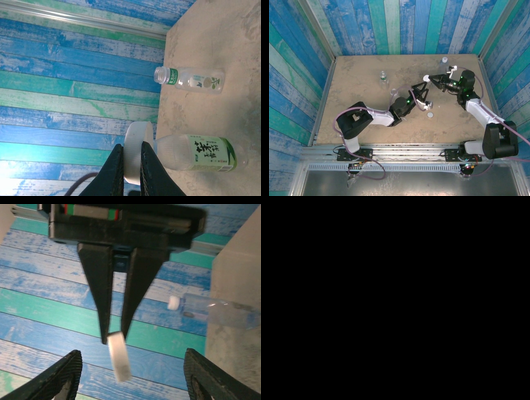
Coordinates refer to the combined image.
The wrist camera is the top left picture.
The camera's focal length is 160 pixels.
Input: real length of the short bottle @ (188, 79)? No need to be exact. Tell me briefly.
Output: End to end, the short bottle @ (188, 79) spans about 7 inches.
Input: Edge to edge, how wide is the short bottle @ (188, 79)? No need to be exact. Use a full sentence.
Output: The real-world width of the short bottle @ (188, 79) is close to 2 inches.
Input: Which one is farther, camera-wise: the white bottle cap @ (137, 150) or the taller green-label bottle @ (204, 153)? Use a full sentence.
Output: Ranking the white bottle cap @ (137, 150) and the taller green-label bottle @ (204, 153) by depth, the farther comes out as the taller green-label bottle.
